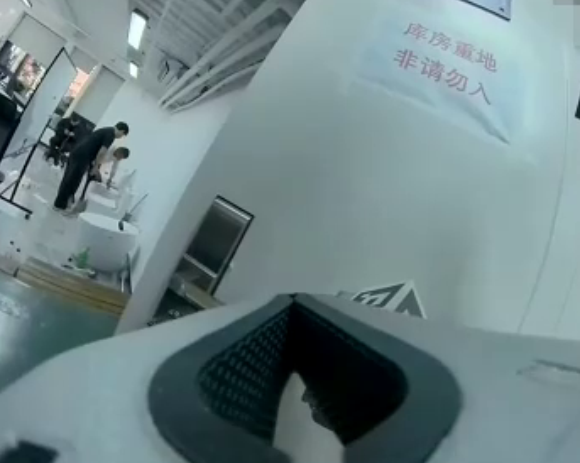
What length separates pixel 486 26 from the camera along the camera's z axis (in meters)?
0.321

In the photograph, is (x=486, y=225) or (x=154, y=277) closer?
(x=486, y=225)

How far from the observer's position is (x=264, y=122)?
14.90 inches

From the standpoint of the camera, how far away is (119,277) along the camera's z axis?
2.356m

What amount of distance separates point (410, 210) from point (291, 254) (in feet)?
0.585

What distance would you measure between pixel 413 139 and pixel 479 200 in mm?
135

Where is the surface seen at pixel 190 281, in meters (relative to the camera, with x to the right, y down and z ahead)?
(-0.148, 0.079, 0.376)

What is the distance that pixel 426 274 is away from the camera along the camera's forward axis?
0.338 m

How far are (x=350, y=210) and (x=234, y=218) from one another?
17.0 centimetres

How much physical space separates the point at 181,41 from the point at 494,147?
3.634 m

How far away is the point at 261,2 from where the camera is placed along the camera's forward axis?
1.412m

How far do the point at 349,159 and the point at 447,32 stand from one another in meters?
0.323

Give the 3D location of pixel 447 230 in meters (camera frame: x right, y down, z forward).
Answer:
(0.222, 0.006, 0.335)

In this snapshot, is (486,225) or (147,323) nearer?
(486,225)

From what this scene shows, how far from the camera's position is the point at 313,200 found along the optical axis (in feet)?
1.193

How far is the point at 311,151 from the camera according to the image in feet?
1.201

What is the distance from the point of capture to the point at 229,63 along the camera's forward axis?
85.04 inches

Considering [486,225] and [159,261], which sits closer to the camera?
[486,225]

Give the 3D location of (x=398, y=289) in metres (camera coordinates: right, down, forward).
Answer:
(0.146, 0.083, 0.339)

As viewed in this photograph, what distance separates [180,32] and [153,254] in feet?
10.938

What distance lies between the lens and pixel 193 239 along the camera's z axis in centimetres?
37.9
